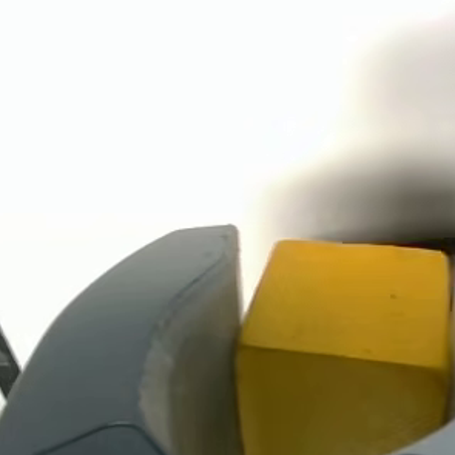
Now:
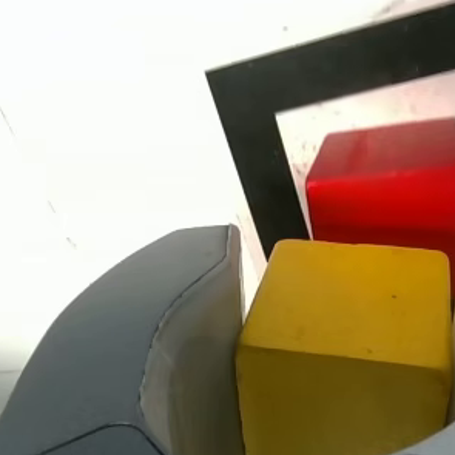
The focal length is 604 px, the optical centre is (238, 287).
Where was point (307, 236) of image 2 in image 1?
hidden
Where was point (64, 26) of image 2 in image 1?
[205, 204]
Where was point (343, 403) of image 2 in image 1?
moved
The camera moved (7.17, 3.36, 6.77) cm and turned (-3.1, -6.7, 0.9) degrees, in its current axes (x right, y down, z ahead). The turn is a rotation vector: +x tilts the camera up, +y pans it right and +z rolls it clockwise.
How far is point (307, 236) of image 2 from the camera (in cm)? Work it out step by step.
Match in image 1: hidden, so can't triangulate
Estimated depth ≈ 21.2 cm
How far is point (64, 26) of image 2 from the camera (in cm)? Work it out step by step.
Match in image 1: (205, 204)
Lens distortion: small
Corrected for the turn = (205, 204) rotated by (3.1, 6.7, -0.9) degrees = (274, 170)
Parallax in x = 274 - 64 = 210 px
Pixels from centre = 274 - 238 = 36 px
Depth = (focal length * move right - pixels from centre * move ahead) / parallax = (604 * 7.17 - 36 * 6.77) / 210 = (4330.68 - 243.72) / 210 = 4086.96 / 210 = 19.5 cm
